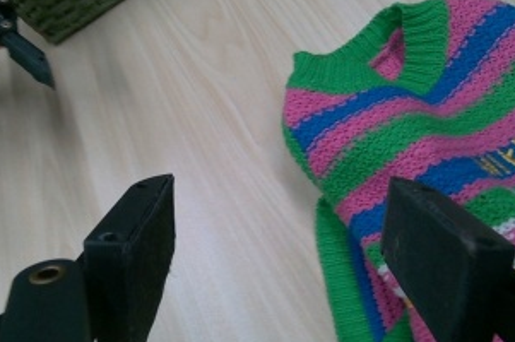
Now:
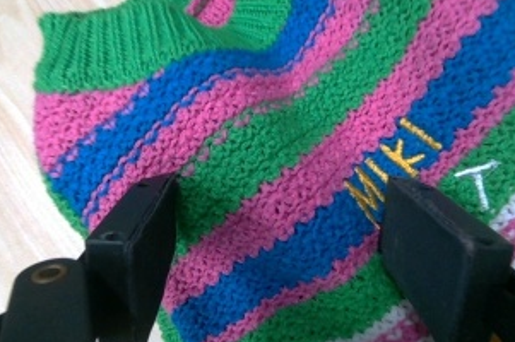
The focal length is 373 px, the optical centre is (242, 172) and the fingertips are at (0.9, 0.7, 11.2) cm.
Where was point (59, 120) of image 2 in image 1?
[301, 102]
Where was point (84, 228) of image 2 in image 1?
[305, 159]
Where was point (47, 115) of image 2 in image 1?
[295, 98]
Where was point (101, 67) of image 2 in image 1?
[330, 83]
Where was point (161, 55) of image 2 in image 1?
[365, 82]
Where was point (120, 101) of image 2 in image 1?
[337, 100]
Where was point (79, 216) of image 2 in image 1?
[304, 151]
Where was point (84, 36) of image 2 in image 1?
[322, 66]
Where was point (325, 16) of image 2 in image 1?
[464, 82]
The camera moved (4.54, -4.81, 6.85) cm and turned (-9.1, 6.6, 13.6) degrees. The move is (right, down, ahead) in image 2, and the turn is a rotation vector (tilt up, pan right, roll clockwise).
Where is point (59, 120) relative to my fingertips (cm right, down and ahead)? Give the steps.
Same point in image 1: (301, 102)
Lens distortion: small
With the camera's turn undone = (301, 102) rotated by (9.1, -6.6, -13.6) degrees = (234, 32)
Disparity in x = 234 - 59 = 175 px
Pixels from centre = 234 - 242 = -8 px
Depth = (focal length * move right - pixels from centre * move ahead) / disparity = (373 * 4.54 - (-8) * 6.85) / 175 = (1693.42 - (-54.8)) / 175 = 1748.22 / 175 = 10.0 cm
Right of the camera = (x - centre x) * depth / focal length = (59 - 242) * 10.0 / 373 = -4.9 cm
Down from the camera = (y - centre y) * depth / focal length = (120 - 172) * 10.0 / 373 = -1.4 cm
Offset = (right, down, depth) - fingertips = (-4.9, -1.4, 10.0) - (0.9, 0.7, 11.2) = (-5.8, -2.1, -1.2) cm
Between the fingers? no
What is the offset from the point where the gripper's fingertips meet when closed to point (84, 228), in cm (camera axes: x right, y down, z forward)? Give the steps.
Same point in image 1: (305, 159)
Lens distortion: small
With the camera's turn undone = (305, 159) rotated by (9.1, -6.6, -13.6) degrees = (251, 90)
Disparity in x = 251 - 84 = 167 px
Pixels from centre = 251 - 242 = 9 px
Depth = (focal length * move right - pixels from centre * move ahead) / disparity = (373 * 4.54 - 9 * 6.85) / 167 = (1693.42 - 61.65) / 167 = 1631.77 / 167 = 9.8 cm
Right of the camera = (x - centre x) * depth / focal length = (84 - 242) * 9.8 / 373 = -4.2 cm
Down from the camera = (y - centre y) * depth / focal length = (228 - 172) * 9.8 / 373 = 1.5 cm
Offset = (right, down, depth) - fingertips = (-4.2, 1.5, 9.8) - (0.9, 0.7, 11.2) = (-5.1, 0.8, -1.4) cm
Between the fingers? no
